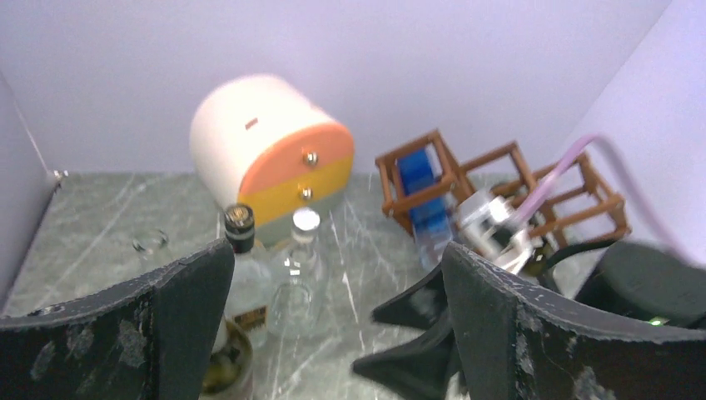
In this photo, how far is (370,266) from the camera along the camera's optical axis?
0.69 metres

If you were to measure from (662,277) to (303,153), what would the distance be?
1.417 ft

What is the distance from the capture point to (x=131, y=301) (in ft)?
0.27

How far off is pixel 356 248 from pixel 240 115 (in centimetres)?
33.1

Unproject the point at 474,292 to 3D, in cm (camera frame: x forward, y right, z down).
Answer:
(10.9, 3.7, 2.7)

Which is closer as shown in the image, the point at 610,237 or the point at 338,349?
the point at 338,349

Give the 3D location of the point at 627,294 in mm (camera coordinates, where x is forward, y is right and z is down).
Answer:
(205, 159, 53)

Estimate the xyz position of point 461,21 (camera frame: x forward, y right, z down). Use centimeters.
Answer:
(66.1, 20.3, -33.5)

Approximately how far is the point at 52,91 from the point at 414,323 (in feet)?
2.25

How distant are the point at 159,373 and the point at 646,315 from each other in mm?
241

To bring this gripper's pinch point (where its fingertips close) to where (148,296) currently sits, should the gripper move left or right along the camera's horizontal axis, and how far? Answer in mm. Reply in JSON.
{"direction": "left", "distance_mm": 43}

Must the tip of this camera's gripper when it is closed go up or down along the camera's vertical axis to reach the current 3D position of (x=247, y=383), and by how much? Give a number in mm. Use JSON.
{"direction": "down", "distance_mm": 175}

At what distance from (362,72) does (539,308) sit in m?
0.67

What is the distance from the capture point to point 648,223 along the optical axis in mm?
767

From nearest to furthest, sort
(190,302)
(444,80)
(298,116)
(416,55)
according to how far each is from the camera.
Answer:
(190,302), (298,116), (416,55), (444,80)

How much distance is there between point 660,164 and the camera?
0.74 meters

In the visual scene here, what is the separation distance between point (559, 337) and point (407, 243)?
2.249 ft

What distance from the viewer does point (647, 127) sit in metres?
0.77

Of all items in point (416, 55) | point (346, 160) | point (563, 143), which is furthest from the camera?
point (563, 143)

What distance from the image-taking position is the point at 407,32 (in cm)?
65.5

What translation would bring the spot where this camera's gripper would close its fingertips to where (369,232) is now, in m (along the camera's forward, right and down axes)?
(0.594, 0.041, 0.044)

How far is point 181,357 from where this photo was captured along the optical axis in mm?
102

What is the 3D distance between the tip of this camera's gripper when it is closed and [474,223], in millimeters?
145

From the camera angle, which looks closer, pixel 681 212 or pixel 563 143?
pixel 681 212

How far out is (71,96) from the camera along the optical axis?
0.61 metres

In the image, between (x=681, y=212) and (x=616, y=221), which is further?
(x=681, y=212)

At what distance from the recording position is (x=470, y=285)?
112 millimetres
